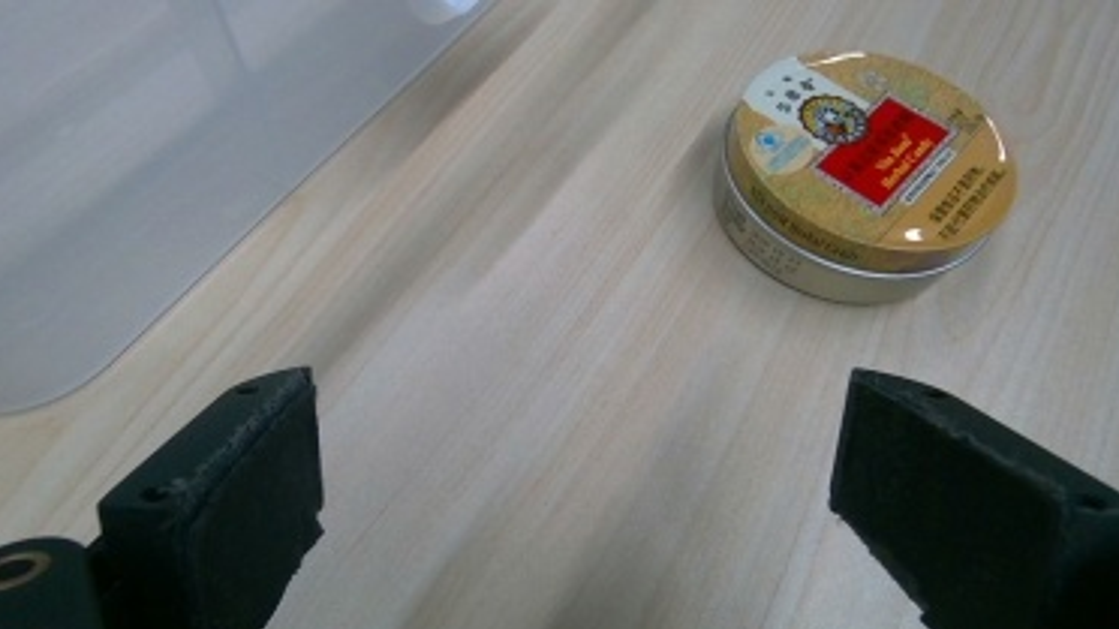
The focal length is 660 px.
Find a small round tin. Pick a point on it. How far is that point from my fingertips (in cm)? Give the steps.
Where the fingertips would meet: pixel (576, 404), depth ≈ 11.4 cm
Small round tin: pixel (867, 170), depth ≈ 16.0 cm
Ahead = object depth - fingertip depth = 16.0 - 11.4 = 4.6 cm
Right of the fingertips ≈ 7.6 cm
Down from the fingertips ≈ -5.5 cm
Total distance = sqrt(ahead^2 + right^2 + down^2) = sqrt(4.6^2 + 7.6^2 + (-5.5)^2) = 10.4 cm
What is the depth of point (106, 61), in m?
0.207
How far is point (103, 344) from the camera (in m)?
0.160
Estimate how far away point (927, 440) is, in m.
0.078
